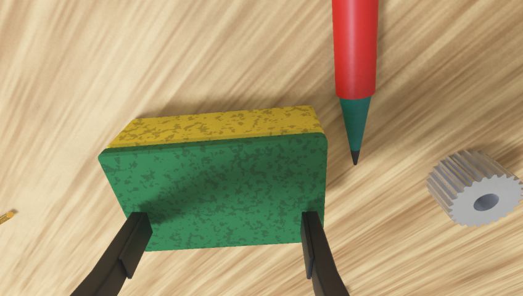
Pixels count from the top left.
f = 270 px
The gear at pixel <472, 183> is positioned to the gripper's right.
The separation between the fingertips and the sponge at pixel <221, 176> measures 22 mm.
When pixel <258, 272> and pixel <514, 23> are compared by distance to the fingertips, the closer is pixel <258, 272>.
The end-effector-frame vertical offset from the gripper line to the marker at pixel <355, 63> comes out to 62 mm up.
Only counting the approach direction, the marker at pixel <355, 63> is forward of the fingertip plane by 22 mm.
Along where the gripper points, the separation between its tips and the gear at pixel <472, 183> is 18 mm.
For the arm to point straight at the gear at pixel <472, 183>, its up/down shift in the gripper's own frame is 8 mm up.
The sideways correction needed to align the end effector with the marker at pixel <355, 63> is 52 mm right.
